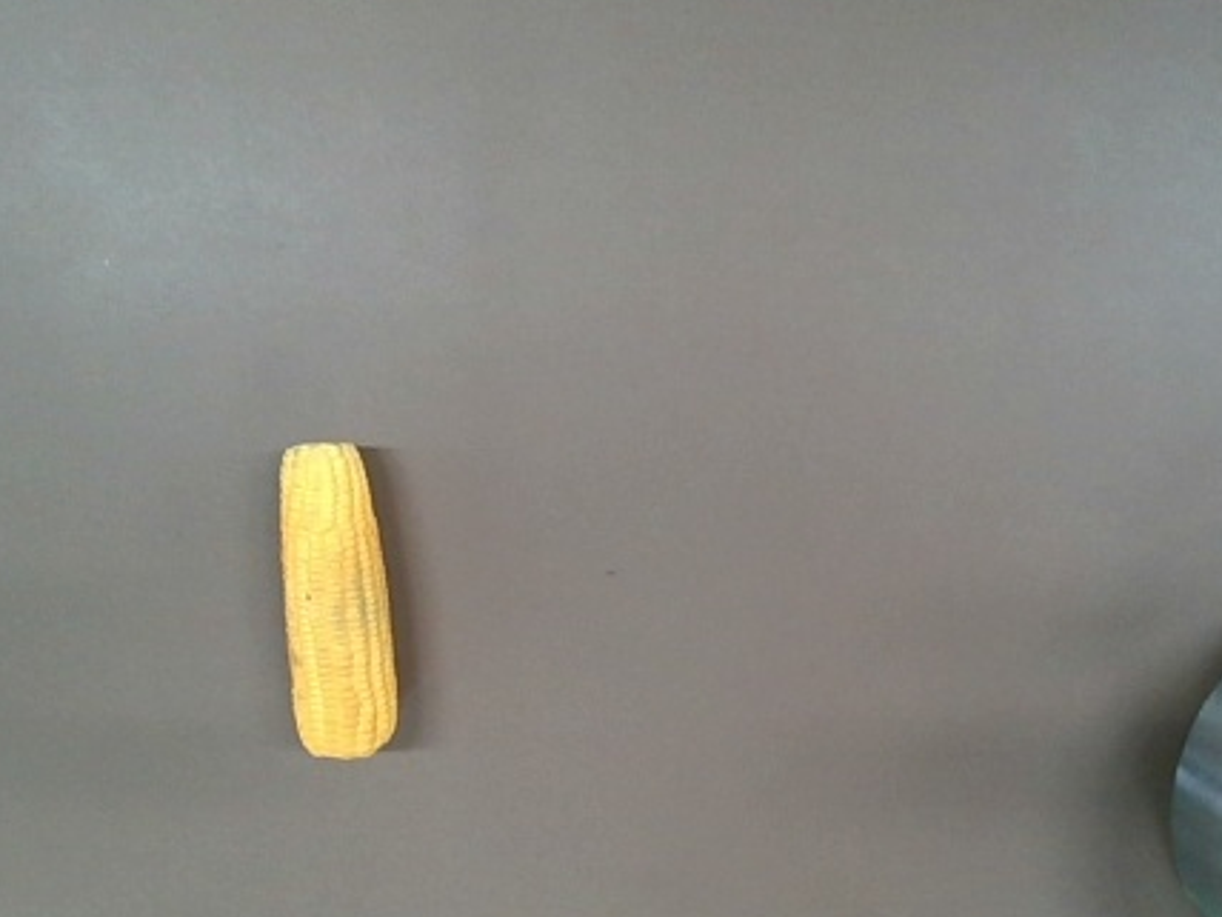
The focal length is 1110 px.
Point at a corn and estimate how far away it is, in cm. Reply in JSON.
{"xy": [338, 595], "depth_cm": 52.4}
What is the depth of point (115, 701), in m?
0.58
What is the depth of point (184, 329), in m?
0.55
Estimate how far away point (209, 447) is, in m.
0.56
